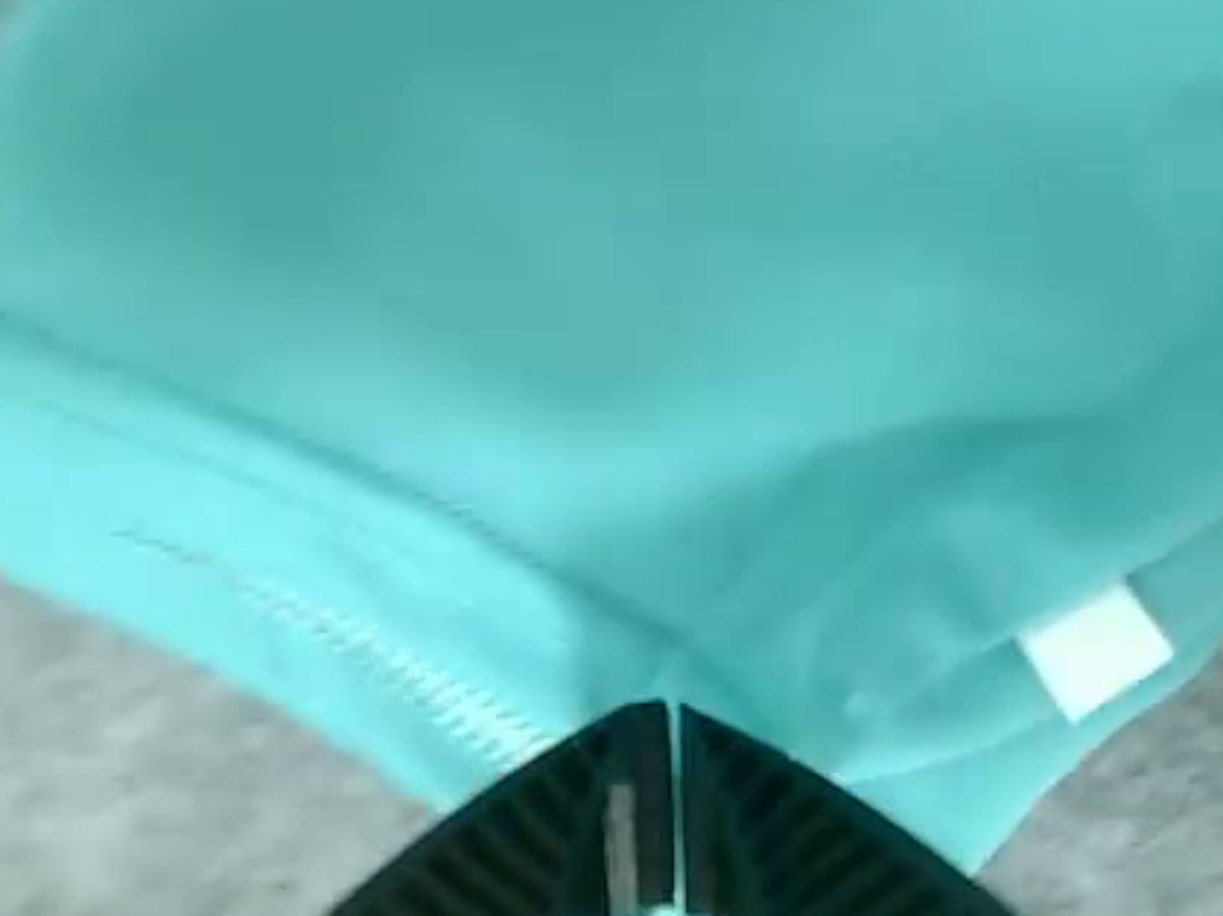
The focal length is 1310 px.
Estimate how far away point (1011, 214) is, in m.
0.138
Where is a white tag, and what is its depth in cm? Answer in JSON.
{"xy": [1093, 654], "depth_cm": 14.8}
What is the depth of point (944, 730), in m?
0.148
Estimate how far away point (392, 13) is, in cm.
13.8
